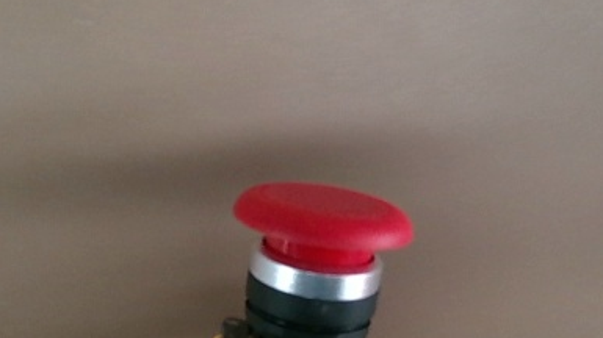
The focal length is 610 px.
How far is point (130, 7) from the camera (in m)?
0.305
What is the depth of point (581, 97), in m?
0.309
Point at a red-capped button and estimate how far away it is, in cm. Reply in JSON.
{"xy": [318, 226], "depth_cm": 12.9}
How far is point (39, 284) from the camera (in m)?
0.339
